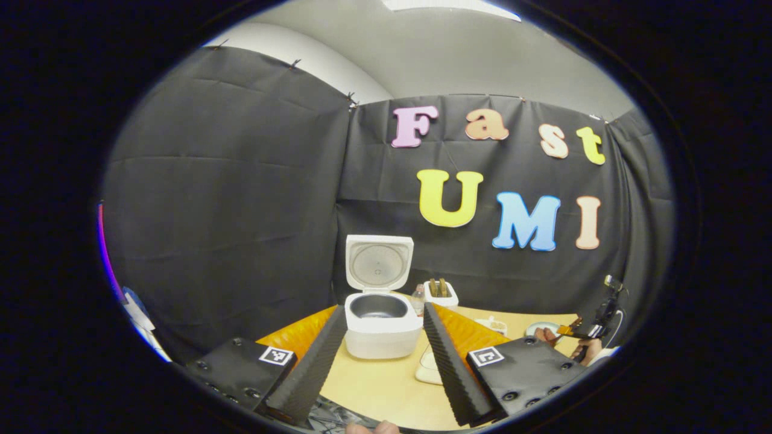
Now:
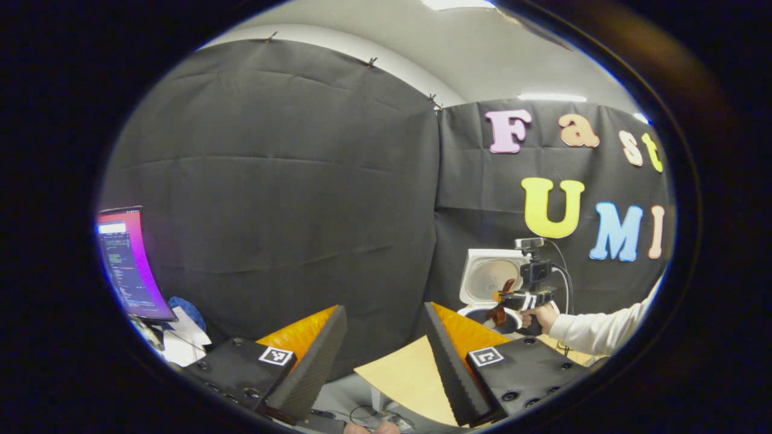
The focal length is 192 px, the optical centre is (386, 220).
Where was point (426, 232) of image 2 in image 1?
[326, 224]
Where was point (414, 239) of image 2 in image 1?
[314, 229]
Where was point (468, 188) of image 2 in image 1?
[367, 181]
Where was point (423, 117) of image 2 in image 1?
[333, 115]
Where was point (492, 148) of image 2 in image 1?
[393, 143]
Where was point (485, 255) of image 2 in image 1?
[363, 241]
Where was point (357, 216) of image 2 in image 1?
[255, 208]
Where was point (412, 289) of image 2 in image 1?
[318, 276]
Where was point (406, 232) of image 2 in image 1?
[304, 223]
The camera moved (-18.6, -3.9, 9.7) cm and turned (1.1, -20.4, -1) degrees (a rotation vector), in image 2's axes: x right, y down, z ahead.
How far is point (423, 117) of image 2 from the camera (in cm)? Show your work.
In image 1: (333, 115)
Lens distortion: too large to triangulate
Depth ≈ 110.6 cm
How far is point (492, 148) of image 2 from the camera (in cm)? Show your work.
In image 1: (393, 143)
Lens distortion: too large to triangulate
Depth ≈ 98.6 cm
